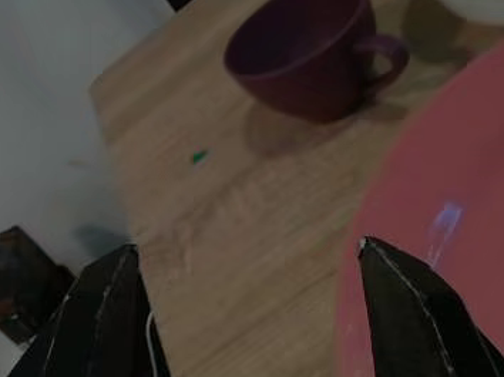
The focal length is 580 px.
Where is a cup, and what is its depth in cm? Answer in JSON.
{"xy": [289, 37], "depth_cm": 39.1}
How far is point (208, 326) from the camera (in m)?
0.318
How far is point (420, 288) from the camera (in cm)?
8.6
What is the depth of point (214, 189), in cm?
40.0
